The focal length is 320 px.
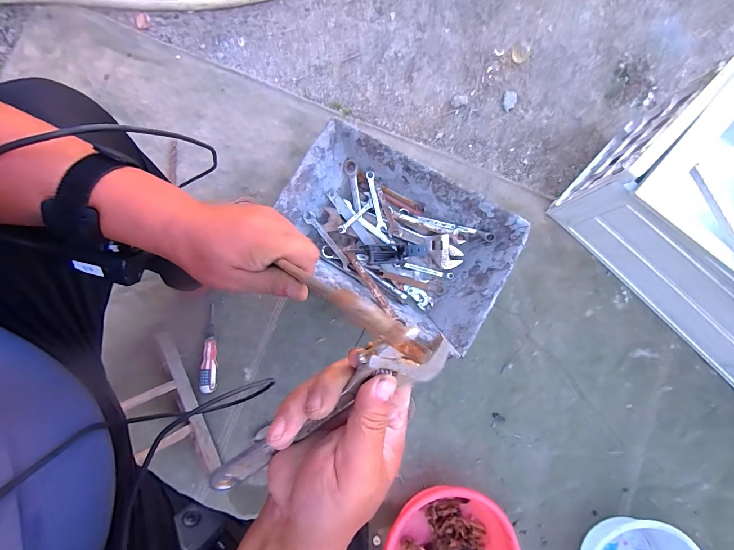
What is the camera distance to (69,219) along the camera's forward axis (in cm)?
25.0

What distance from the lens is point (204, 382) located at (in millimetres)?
700

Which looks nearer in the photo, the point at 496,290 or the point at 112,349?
the point at 496,290

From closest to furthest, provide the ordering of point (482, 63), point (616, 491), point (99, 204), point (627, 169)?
point (99, 204) → point (627, 169) → point (616, 491) → point (482, 63)

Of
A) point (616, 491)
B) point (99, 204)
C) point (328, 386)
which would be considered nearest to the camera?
point (328, 386)

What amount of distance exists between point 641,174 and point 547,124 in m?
0.342

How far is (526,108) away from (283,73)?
2.024 feet

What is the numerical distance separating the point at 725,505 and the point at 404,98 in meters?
1.178

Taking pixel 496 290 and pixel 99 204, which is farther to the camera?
pixel 496 290

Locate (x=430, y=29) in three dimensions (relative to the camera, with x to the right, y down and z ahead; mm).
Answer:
(162, -628, 831)

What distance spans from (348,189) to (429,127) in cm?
26.2

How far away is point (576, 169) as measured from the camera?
79.5 cm

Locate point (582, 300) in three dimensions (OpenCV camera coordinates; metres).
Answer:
(0.498, 0.058, 0.749)

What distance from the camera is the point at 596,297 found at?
751 mm

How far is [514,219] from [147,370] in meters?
0.835

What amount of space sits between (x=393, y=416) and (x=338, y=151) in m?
0.637

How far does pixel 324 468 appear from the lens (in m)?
0.191

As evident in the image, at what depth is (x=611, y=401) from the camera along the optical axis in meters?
0.722

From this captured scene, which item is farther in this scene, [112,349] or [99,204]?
[112,349]

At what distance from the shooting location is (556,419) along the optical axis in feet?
2.395

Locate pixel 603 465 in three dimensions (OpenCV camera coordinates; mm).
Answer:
(519, 419, 713)

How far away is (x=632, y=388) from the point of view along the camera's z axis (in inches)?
28.60

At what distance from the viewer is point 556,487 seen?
71.6cm
